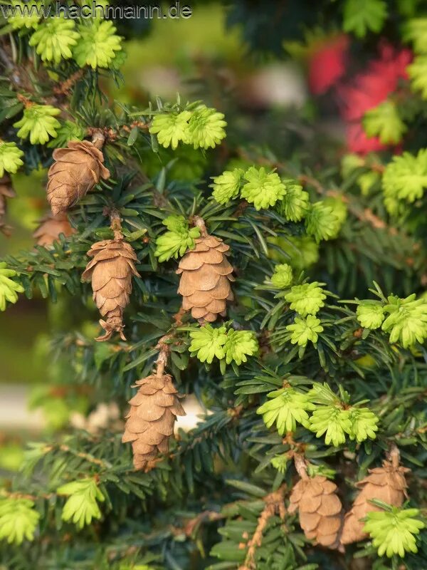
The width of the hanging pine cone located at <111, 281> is 1.3cm.
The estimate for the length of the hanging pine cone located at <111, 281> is 2.3cm.
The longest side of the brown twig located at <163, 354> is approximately 1.0cm.
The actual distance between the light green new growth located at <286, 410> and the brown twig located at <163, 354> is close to 3.2cm.
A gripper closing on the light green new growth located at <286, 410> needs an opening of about 1.3cm.
